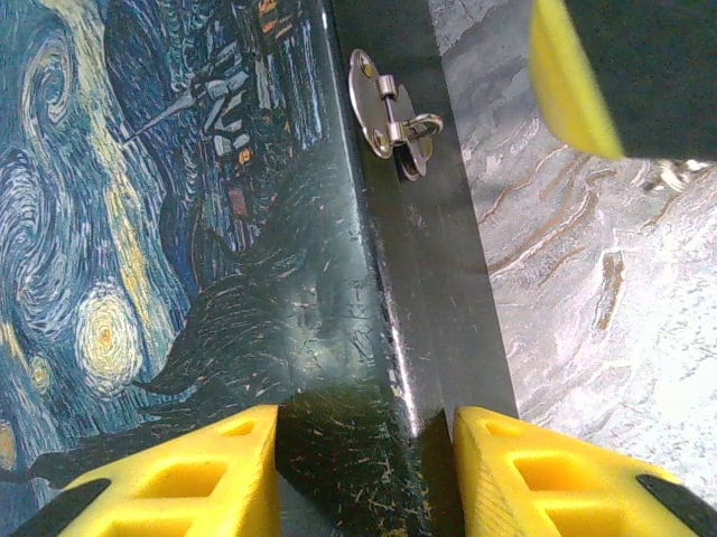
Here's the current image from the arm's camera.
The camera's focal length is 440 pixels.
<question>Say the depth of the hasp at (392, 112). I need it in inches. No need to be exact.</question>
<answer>3 inches or so.</answer>
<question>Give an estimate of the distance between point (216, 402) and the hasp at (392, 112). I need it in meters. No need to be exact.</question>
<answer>Roughly 0.07 meters in a straight line.</answer>
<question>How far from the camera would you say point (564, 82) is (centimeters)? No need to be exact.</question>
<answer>About 8 centimeters from the camera.</answer>
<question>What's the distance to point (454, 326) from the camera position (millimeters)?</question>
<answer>Close to 96 millimeters.</answer>
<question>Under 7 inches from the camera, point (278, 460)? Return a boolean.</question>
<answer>true</answer>
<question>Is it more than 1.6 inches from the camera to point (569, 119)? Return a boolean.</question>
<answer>true</answer>
